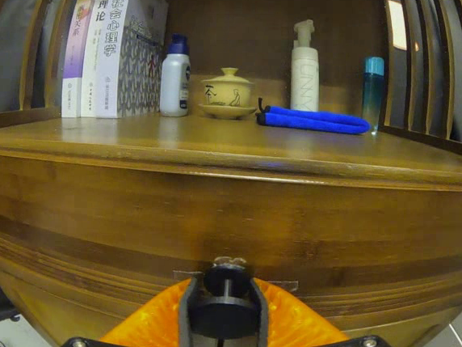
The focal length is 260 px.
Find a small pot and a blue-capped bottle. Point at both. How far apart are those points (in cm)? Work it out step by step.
Small pot: pixel (228, 88), depth ≈ 33.8 cm
Blue-capped bottle: pixel (372, 64), depth ≈ 33.3 cm
Offset in the image plane ≈ 23.5 cm
Depth offset = 33.8 - 33.3 = 0.5 cm
Total distance = √(offset in the image plane² + depth offset²) = √(23.5² + 0.5²) = 23.5 cm
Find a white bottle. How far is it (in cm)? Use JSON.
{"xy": [174, 64], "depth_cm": 32.7}
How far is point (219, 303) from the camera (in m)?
0.106
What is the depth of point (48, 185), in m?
0.138
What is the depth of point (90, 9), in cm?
26.4
